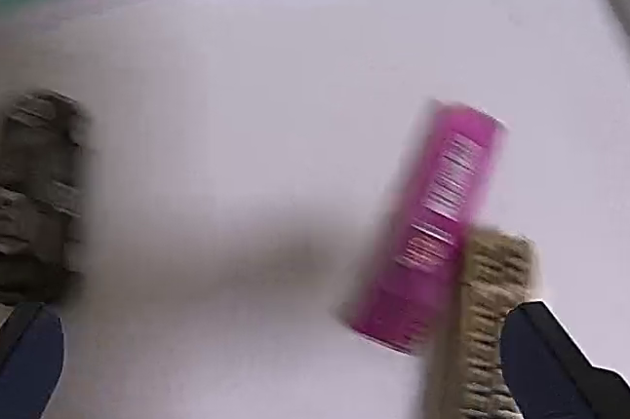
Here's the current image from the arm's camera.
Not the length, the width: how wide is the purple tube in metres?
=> 0.022 metres
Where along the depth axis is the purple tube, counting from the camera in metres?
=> 0.166 metres
